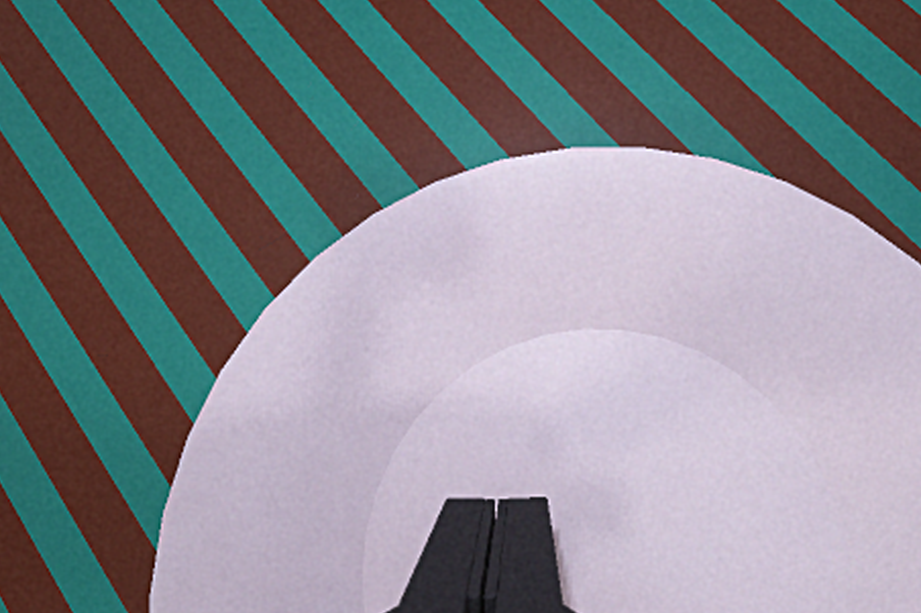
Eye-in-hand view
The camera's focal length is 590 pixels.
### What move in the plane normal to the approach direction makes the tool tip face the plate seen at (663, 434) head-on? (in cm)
right 4.2 and up 1.1

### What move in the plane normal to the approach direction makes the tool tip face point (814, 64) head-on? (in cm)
right 9.3 and up 11.3

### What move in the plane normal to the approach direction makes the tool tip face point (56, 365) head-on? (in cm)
left 13.5 and up 2.4

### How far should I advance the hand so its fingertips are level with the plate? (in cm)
2.3

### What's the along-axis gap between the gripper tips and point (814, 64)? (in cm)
6.5

